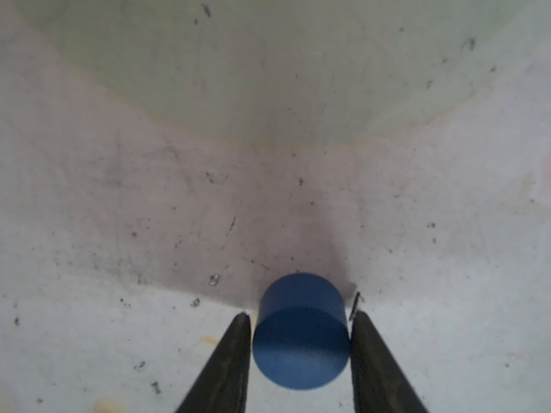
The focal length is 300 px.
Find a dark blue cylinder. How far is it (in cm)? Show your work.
Pixel: (302, 340)
Edges: (255, 331), (347, 331)
Size in the image = 347 − 255 = 92 px
Real size ≈ 2.8 cm
Distance = focal length × real size / size in the image = 300 × 2.8 / 92 = 9.1 cm
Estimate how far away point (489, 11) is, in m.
0.080
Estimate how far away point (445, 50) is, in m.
0.082
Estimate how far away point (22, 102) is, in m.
0.088
